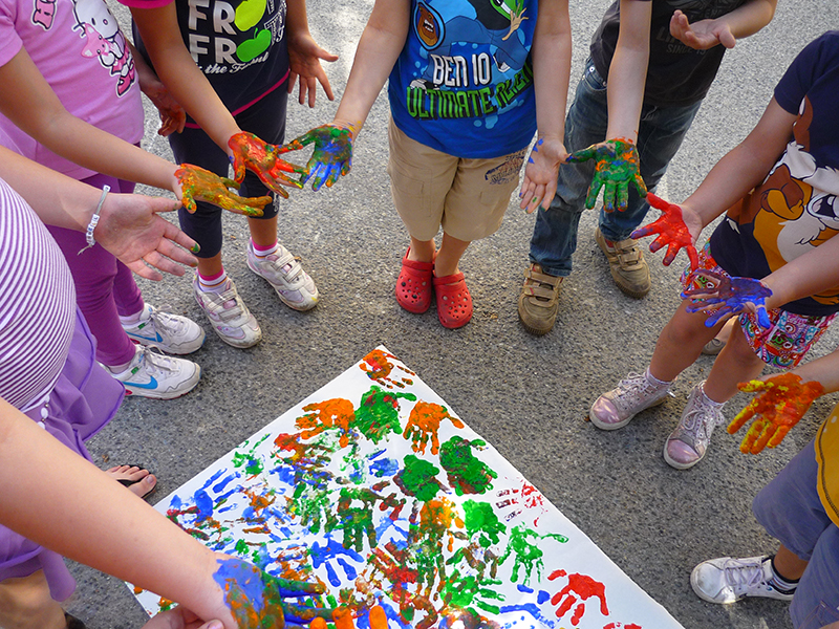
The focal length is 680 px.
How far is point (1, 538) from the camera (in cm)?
78.4
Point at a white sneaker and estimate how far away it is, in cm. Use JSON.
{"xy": [736, 580], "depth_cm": 121.4}
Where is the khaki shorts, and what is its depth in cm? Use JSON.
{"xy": [449, 189], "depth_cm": 135.1}
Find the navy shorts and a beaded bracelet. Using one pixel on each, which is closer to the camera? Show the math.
Navy shorts: pixel (219, 165), depth ≈ 126.7 cm
Beaded bracelet: pixel (94, 220), depth ≈ 92.5 cm
Comparison: 92.5 < 126.7
Closer to the camera: beaded bracelet
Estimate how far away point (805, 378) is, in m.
0.99
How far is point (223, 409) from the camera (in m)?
1.40
